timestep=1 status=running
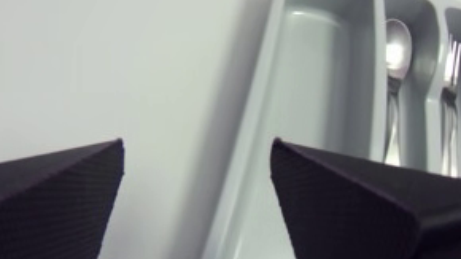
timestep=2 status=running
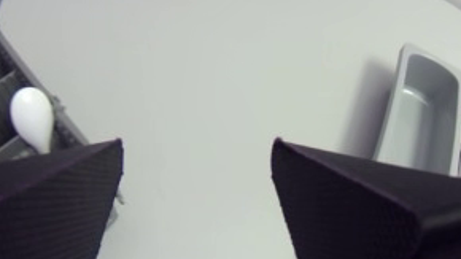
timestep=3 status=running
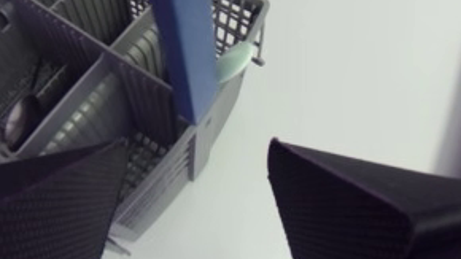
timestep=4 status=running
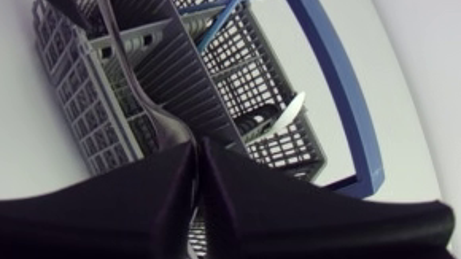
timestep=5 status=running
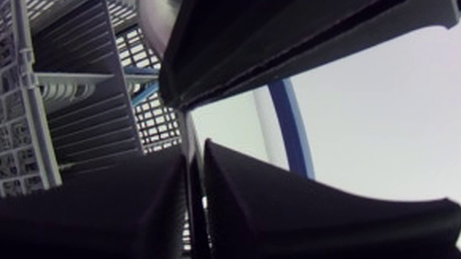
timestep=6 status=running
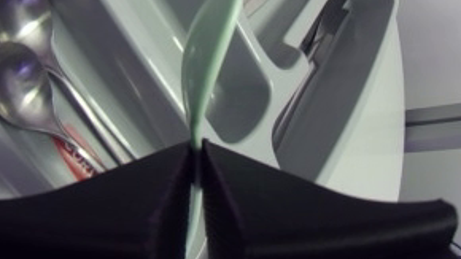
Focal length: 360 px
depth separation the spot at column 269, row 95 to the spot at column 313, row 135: 5.6 centimetres
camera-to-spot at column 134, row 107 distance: 15.7 centimetres
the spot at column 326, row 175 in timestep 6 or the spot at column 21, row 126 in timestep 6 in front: the spot at column 21, row 126 in timestep 6
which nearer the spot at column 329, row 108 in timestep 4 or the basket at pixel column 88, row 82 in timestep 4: the basket at pixel column 88, row 82 in timestep 4
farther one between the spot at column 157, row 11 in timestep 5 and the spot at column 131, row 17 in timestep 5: the spot at column 131, row 17 in timestep 5
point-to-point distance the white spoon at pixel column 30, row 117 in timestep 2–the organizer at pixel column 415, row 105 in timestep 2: 41.3 centimetres
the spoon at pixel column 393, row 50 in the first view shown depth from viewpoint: 29.3 centimetres
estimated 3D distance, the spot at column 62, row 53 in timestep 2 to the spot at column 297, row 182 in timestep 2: 36.2 centimetres
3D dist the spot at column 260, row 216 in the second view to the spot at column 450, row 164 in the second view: 19.5 centimetres
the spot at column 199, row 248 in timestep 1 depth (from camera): 23.1 centimetres
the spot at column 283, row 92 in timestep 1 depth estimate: 28.7 centimetres
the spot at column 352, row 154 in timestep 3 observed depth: 28.7 centimetres
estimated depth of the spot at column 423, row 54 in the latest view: 66.7 centimetres
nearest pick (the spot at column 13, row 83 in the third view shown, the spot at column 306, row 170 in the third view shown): the spot at column 306, row 170 in the third view shown
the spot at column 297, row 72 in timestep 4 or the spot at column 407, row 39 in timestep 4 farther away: the spot at column 407, row 39 in timestep 4
